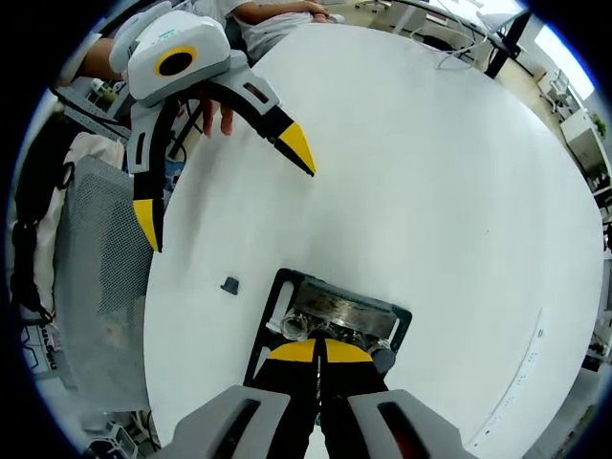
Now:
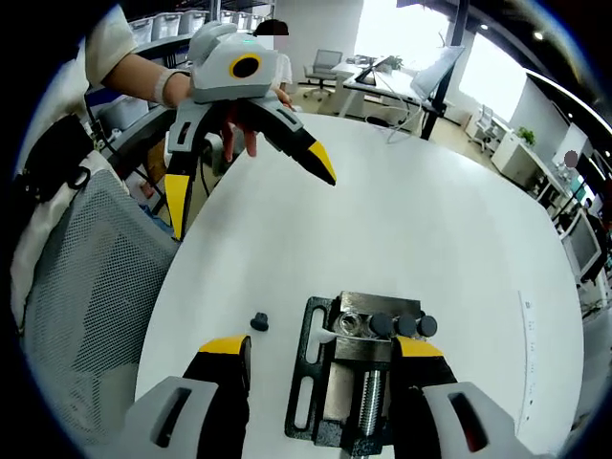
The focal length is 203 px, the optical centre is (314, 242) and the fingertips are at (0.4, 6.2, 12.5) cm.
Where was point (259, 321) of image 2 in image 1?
[229, 286]
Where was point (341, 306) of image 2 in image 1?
[295, 301]
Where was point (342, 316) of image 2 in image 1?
[292, 315]
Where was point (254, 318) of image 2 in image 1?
[224, 283]
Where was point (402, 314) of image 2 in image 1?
[365, 327]
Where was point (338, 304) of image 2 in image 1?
[296, 293]
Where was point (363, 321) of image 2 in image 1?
[315, 326]
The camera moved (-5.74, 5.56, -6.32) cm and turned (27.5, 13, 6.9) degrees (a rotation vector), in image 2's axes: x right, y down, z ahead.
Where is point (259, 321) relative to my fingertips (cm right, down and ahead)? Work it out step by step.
Same point in image 1: (229, 286)
Lens distortion: small
Corrected for the turn = (229, 286) rotated by (-27.5, -13, -6.9) degrees = (144, 452)
Disparity in y = 452 - 321 = 131 px
Pixels from centre = 452 - 242 = 210 px
Depth = (focal length × move down - pixels from centre × move ahead) / disparity = (203 × 5.56 - 210 × (-6.32)) / 131 = (1128.68 - (-1327.2)) / 131 = 2455.88 / 131 = 18.7 cm
Right of the camera ≈ -5.5 cm
Down from the camera ≈ 8.0 cm
From the fingertips = (right, down, depth) - fingertips = (-5.5, 8.0, 18.7) - (0.4, 6.2, 12.5) = (-5.9, 1.8, 6.2) cm
Between the fingers? no
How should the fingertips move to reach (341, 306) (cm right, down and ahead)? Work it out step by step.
Same point in image 1: (295, 301)
Lens distortion: small
Corrected for the turn = (295, 301) rotated by (-27.5, -13, -6.9) degrees = (248, 451)
Disparity in y = 451 - 306 = 145 px
Pixels from centre = 451 - 242 = 209 px
Depth = (focal length × move down - pixels from centre × move ahead) / disparity = (203 × 5.56 - 209 × (-6.32)) / 145 = (1128.68 - (-1320.88)) / 145 = 2449.56 / 145 = 16.9 cm
Right of the camera ≈ 2.4 cm
Down from the camera ≈ 5.6 cm
From the fingertips = (right, down, depth) - fingertips = (2.4, 5.6, 16.9) - (0.4, 6.2, 12.5) = (2.0, -0.6, 4.4) cm
Between the fingers? no
